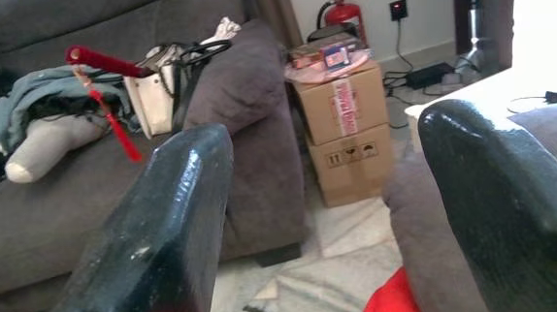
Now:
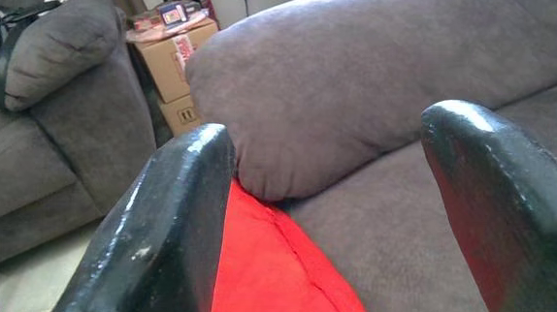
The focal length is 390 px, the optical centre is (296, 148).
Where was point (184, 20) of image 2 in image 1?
[347, 63]
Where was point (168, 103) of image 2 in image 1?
[318, 145]
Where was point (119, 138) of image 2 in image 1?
[272, 187]
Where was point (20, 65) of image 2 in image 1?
[196, 117]
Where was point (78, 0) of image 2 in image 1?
[247, 42]
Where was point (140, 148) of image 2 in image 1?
[289, 199]
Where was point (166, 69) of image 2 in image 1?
[321, 113]
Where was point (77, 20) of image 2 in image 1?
[249, 74]
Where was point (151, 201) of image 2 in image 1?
on the gripper
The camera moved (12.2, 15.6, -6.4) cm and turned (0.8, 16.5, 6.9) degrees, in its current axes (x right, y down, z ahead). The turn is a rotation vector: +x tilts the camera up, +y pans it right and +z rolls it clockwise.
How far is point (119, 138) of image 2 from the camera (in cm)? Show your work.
Same point in image 1: (272, 187)
Lens distortion: small
Without the rotation = (272, 187) rotated by (-0.8, -16.5, -6.9) degrees = (160, 205)
Disparity in y = 205 - 138 = 67 px
Pixels from centre = 205 - 148 = 57 px
Depth = (focal length * move down - pixels from centre * move ahead) / disparity = (390 * 15.6 - 57 * (-6.4)) / 67 = (6084 - (-364.8)) / 67 = 6448.8 / 67 = 96.3 cm
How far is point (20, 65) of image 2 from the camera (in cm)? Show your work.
Same point in image 1: (196, 117)
Lens distortion: small
Without the rotation = (196, 117) rotated by (-0.8, -16.5, -6.9) degrees = (60, 140)
Disparity in y = 140 - 65 = 75 px
Pixels from centre = 140 - 148 = -8 px
Depth = (focal length * move down - pixels from centre * move ahead) / disparity = (390 * 15.6 - (-8) * (-6.4)) / 75 = (6084 - 51.2) / 75 = 6032.8 / 75 = 80.4 cm
